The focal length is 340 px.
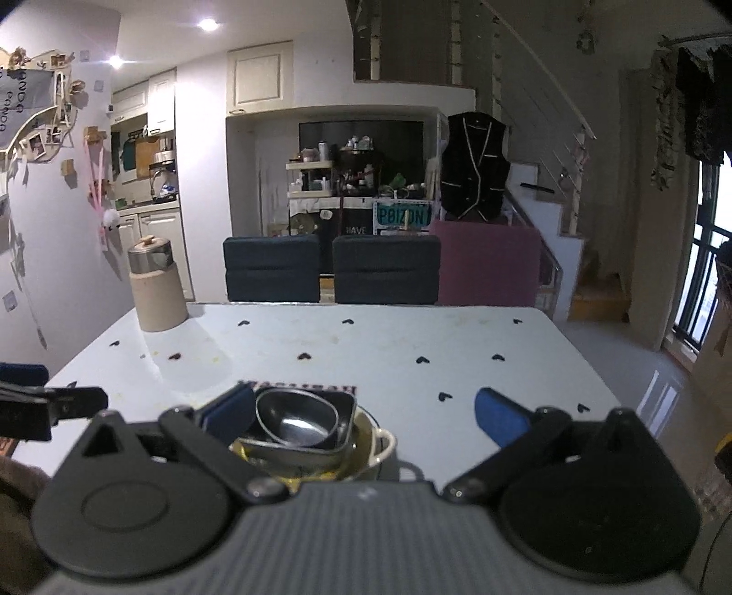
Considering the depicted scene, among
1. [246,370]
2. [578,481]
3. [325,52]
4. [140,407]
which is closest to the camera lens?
[578,481]

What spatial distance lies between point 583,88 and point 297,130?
220.1 centimetres

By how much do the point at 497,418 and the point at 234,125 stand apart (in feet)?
8.513

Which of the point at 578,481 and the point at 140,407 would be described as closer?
the point at 578,481

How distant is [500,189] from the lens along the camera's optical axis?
1946 mm

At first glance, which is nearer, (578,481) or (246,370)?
(578,481)

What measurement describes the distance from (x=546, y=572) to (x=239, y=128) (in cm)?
271.3

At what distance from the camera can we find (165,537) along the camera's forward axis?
0.125 feet

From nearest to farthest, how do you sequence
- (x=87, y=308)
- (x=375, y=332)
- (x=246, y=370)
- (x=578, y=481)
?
1. (x=578, y=481)
2. (x=246, y=370)
3. (x=375, y=332)
4. (x=87, y=308)

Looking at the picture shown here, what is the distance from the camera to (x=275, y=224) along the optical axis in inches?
104.51

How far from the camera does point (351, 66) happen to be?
5.590 feet

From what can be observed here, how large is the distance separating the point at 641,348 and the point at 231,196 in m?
3.388

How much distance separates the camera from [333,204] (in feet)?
7.350

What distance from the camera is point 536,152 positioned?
6.057 ft

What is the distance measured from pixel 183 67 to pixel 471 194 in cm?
229.9

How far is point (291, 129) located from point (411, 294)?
1.927 meters

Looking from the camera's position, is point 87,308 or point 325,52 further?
point 325,52

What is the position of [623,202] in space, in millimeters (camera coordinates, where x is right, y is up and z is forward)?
(2140, 949, 2139)

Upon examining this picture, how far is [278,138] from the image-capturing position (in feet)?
7.709

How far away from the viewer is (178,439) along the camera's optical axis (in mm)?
68

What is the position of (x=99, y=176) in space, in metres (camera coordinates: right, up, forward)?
(-1.232, 0.633, 1.076)

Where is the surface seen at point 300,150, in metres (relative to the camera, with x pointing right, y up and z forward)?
(-0.529, 1.263, 2.338)

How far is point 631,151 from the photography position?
6.192ft
